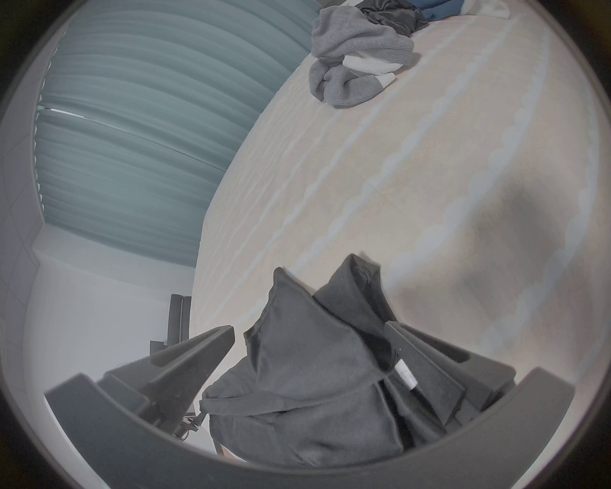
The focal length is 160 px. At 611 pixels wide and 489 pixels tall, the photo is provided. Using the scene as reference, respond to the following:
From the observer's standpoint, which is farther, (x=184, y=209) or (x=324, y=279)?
(x=184, y=209)

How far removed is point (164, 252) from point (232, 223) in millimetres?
2173

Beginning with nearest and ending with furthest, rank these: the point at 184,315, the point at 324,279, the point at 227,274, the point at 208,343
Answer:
1. the point at 208,343
2. the point at 324,279
3. the point at 227,274
4. the point at 184,315

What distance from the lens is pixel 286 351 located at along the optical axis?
165 millimetres

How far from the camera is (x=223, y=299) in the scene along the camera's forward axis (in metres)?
0.381

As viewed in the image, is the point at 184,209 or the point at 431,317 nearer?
the point at 431,317

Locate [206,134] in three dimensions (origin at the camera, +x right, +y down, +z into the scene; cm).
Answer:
(-80.6, -89.3, 106.3)

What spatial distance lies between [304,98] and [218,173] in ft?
4.341

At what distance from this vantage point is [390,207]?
0.426 feet

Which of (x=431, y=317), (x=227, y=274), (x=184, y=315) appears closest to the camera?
(x=431, y=317)

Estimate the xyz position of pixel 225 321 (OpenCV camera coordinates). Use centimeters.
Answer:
(-18.7, 17.8, 34.2)

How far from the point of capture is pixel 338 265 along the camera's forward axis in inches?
6.18

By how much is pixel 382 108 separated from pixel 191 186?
68.63 inches

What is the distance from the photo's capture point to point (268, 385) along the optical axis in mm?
168

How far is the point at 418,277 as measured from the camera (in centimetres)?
10.1

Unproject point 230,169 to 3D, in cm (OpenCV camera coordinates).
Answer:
(-45.4, -45.9, 90.4)

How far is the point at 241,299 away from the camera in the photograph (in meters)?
0.300

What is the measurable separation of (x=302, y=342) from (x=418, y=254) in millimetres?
133

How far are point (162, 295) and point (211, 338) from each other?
8.528ft

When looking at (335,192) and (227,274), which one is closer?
(335,192)

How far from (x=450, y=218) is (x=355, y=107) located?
8.22 inches

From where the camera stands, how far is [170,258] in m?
1.932

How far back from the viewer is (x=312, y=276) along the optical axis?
7.01 inches
